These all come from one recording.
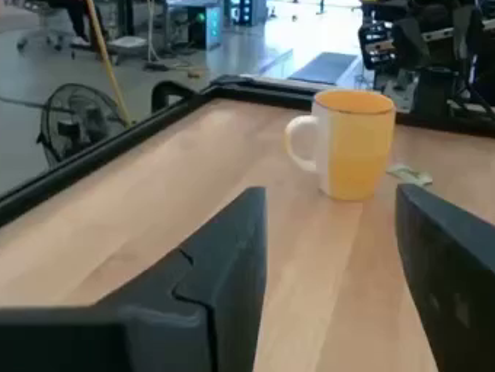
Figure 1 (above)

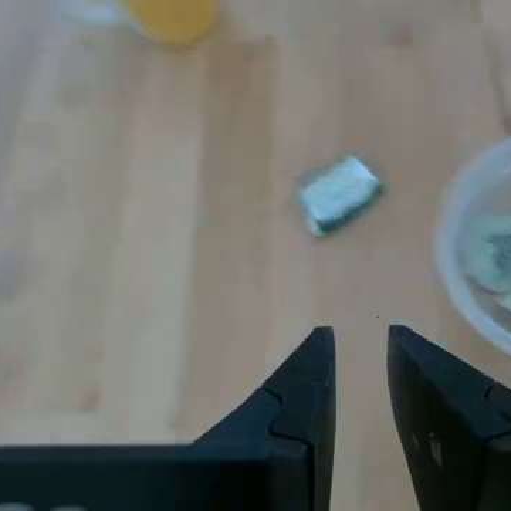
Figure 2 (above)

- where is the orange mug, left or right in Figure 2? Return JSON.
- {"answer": "left"}
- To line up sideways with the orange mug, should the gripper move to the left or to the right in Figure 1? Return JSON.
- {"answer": "right"}
